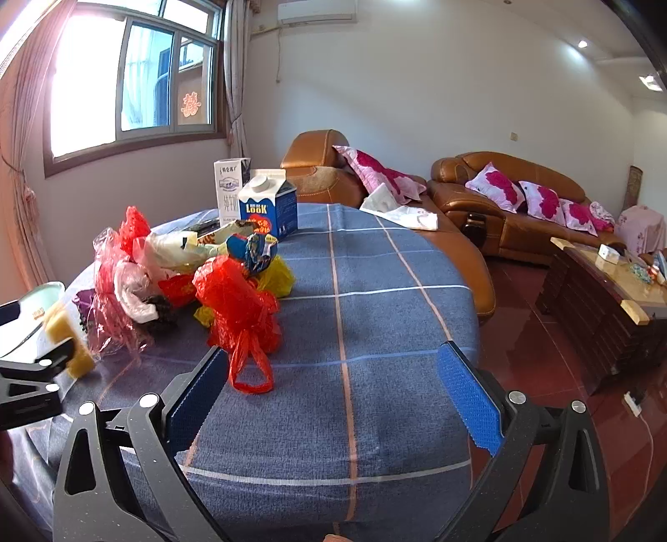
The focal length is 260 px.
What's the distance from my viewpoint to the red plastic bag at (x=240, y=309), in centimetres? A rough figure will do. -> about 16 centimetres
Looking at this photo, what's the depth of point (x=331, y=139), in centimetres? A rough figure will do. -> about 146 centimetres
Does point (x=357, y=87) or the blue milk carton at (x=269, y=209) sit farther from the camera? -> point (x=357, y=87)
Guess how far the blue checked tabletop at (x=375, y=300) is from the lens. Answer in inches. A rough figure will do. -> about 10 inches
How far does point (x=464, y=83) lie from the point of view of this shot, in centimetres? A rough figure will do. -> about 179 centimetres
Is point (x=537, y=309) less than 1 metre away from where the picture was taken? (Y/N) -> N
